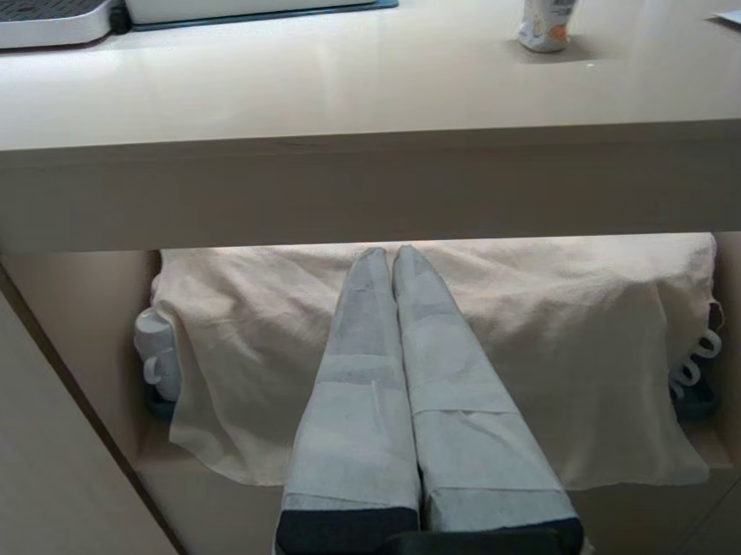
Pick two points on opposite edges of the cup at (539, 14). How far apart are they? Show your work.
Physical size ≈ 4.0 cm
Edges: (522, 12), (569, 19)
Size in the image = √((569 − 522)² + (19 − 12)²) = 48 px
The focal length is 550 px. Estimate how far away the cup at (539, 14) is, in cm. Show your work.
Distance = focal length × physical size ÷ size in the image = 550 × 4.0 ÷ 48 = 45.8 cm
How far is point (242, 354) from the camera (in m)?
0.741
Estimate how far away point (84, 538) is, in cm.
90.2
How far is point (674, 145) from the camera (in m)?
0.399
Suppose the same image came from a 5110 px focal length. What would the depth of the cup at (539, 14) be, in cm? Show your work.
Distance = focal length × physical size ÷ size in the image = 5110 × 4.0 ÷ 48 = 425.8 cm
